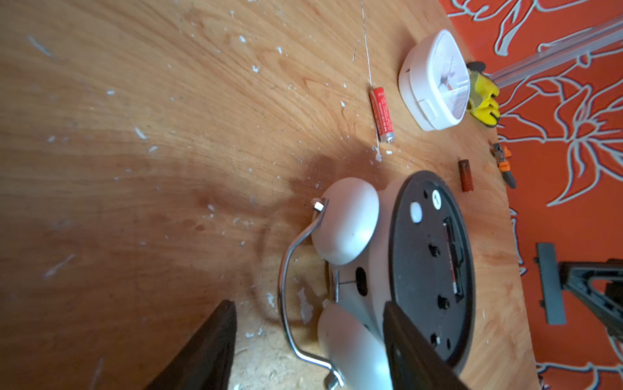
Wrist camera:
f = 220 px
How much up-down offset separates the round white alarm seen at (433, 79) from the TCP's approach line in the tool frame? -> In the tool frame, the up-or-down offset from the tool line to the round white alarm seen at (433, 79) is 0.080 meters up.
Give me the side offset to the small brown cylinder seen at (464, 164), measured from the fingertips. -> Lining my fingers up with the small brown cylinder seen at (464, 164) takes a sideways move of 0.236 meters right.
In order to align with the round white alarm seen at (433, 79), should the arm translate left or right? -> In this image, the round white alarm seen at (433, 79) sits on the gripper's right.
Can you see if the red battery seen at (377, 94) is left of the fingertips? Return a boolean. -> False
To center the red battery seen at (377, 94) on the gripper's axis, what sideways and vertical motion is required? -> To center the red battery seen at (377, 94) on the tool axis, the gripper moves 0.059 meters right and 0.069 meters up.
